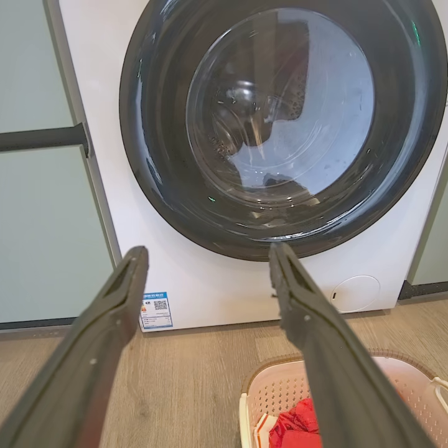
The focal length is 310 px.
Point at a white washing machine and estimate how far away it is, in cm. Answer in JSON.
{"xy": [269, 106], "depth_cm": 48.3}
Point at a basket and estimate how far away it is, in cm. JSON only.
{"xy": [277, 387], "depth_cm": 49.4}
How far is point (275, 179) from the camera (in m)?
0.542
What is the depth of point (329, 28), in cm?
42.7
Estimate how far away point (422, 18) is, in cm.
39.6
